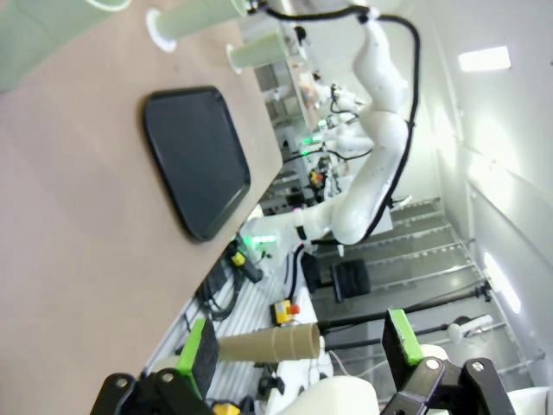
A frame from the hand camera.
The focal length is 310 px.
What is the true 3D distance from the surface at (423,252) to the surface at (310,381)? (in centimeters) 375.1 centimeters.
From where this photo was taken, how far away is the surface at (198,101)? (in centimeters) 60.7 centimeters.
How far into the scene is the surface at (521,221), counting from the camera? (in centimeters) 271.2 centimeters.
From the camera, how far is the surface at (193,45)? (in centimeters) 63.3 centimeters.
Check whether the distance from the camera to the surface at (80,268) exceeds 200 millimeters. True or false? True.
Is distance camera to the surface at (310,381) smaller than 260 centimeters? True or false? True.
